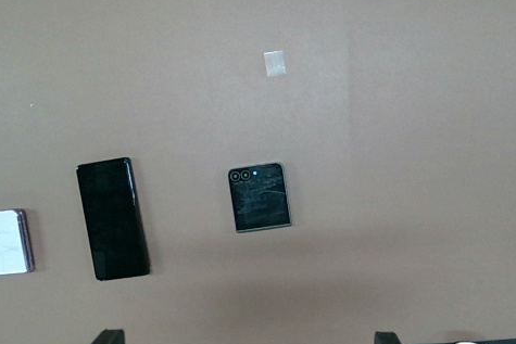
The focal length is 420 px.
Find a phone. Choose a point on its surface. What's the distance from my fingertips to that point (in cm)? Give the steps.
Where the fingertips would meet: at (250, 341), depth ≈ 16.4 cm
Phone: at (105, 182), depth ≈ 55.0 cm
Ahead = object depth - fingertip depth = 55.0 - 16.4 = 38.6 cm
Right of the fingertips ≈ -21.4 cm
Down from the fingertips ≈ -6.2 cm
Straight-line distance = √(ahead² + right² + down²) = √(38.6² + (-21.4)² + (-6.2)²) = 44.6 cm
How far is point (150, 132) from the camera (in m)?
0.55
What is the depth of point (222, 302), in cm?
56.3
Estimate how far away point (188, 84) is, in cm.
53.7
